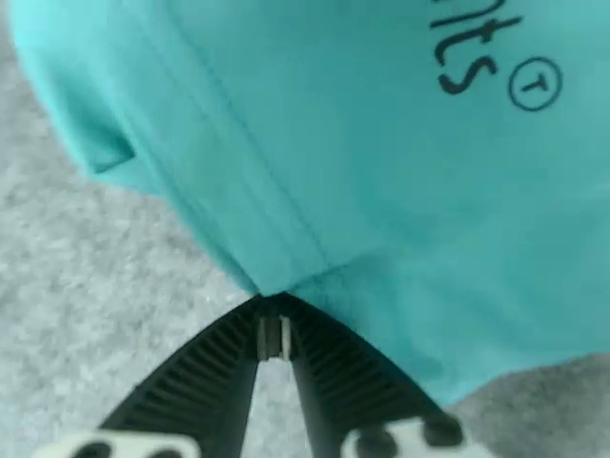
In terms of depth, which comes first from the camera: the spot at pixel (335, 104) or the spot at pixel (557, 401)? The spot at pixel (335, 104) is closest.
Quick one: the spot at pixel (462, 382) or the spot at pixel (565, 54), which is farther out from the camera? Looks like the spot at pixel (462, 382).
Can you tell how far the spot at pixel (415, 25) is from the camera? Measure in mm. I'd estimate 96 mm.
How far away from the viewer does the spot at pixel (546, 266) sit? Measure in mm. 116 mm.
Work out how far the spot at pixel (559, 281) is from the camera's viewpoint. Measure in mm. About 117 mm from the camera.
